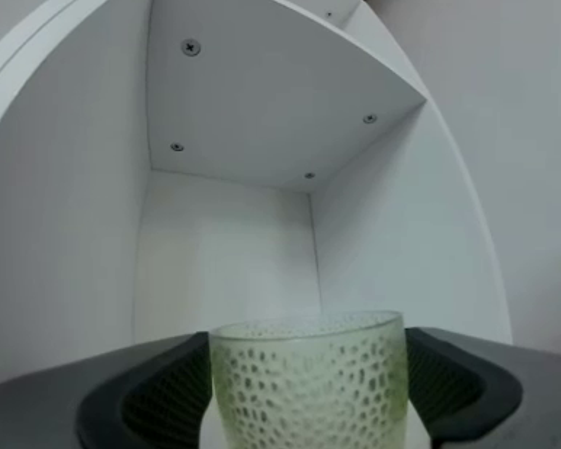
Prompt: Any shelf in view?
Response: Yes.

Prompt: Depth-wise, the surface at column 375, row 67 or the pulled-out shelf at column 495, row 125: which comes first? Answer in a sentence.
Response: I can't find the pulled-out shelf in this picture.

